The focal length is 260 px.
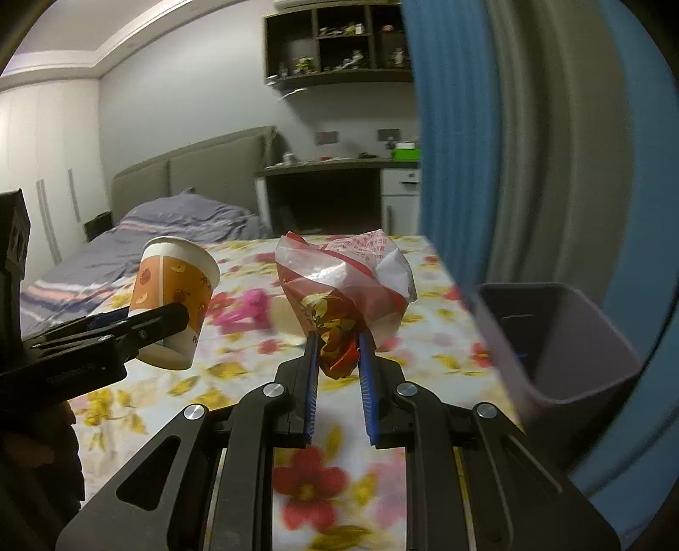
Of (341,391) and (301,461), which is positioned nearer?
(301,461)

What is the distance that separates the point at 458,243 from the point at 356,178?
882 mm

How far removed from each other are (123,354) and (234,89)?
222.6 centimetres

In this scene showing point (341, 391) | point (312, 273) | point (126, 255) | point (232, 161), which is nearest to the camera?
point (312, 273)

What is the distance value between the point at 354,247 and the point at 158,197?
2308mm

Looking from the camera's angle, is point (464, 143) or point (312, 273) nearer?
point (312, 273)

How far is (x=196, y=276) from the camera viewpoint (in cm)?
17.1

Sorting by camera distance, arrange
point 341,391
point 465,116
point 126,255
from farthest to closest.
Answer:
point 126,255 > point 465,116 > point 341,391

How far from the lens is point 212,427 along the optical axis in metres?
0.07

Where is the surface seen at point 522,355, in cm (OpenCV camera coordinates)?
(34.8, 14.7, 38.8)

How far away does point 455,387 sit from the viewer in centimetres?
24.7

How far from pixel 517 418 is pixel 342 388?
193 mm

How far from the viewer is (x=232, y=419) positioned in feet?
0.22

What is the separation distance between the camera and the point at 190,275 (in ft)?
0.55

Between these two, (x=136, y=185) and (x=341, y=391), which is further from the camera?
(x=136, y=185)

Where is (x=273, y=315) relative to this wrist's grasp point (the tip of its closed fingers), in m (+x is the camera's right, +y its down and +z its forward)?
(-0.084, 0.014, 0.204)

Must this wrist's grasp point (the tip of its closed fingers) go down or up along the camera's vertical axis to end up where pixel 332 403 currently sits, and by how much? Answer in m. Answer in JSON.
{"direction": "down", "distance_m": 0.093}

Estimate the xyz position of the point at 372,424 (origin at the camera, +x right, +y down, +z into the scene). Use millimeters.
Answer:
(10, 44, 69)

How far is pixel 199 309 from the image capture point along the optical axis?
0.551 ft

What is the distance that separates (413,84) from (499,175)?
1.57 meters

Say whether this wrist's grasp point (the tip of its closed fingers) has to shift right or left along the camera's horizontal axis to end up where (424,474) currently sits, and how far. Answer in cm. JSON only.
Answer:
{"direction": "right", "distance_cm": 1.9}

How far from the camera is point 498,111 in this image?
1.280 ft

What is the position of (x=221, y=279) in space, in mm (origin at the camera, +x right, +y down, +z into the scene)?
(-247, 3, 518)

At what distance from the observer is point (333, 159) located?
178.3 centimetres

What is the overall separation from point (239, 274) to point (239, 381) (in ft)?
0.99

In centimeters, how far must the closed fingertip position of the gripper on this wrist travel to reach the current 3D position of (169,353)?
10.9

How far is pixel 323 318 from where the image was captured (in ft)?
0.38
